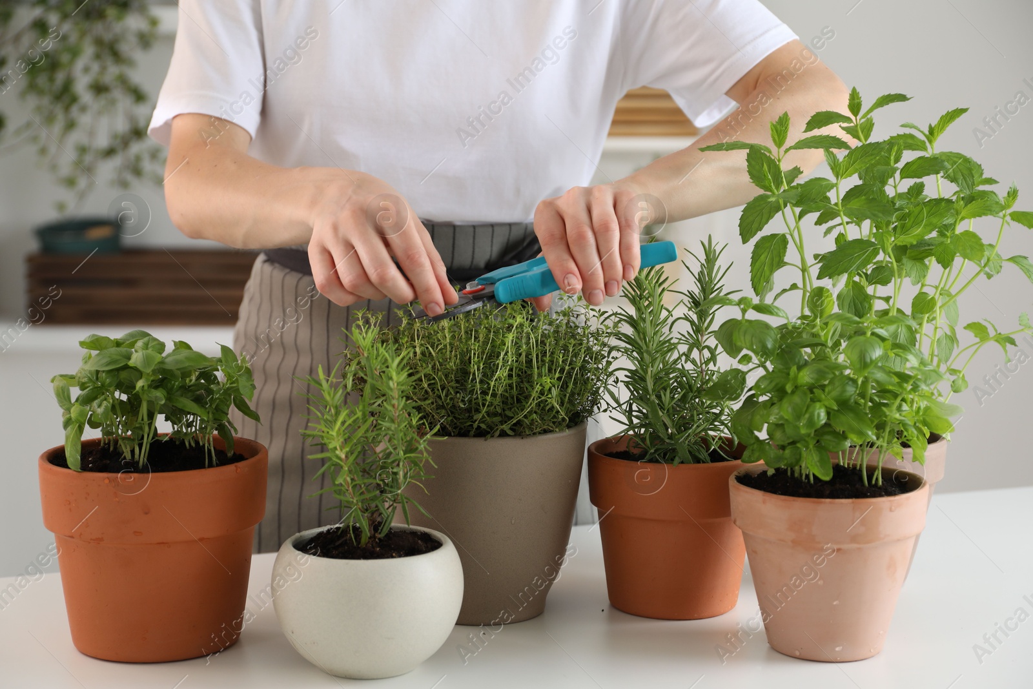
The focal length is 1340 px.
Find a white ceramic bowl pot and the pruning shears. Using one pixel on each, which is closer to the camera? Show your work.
White ceramic bowl pot: at (368, 607), depth ≈ 78.4 cm
Pruning shears: at (530, 281), depth ≈ 92.2 cm
Comparison: 78.4 < 92.2
Closer to the camera: white ceramic bowl pot
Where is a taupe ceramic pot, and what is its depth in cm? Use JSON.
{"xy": [504, 516], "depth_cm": 87.5}
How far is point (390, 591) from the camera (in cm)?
78.3
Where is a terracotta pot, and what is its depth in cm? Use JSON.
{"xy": [155, 554], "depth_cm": 81.9}
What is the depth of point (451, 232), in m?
1.180
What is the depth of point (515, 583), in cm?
89.1
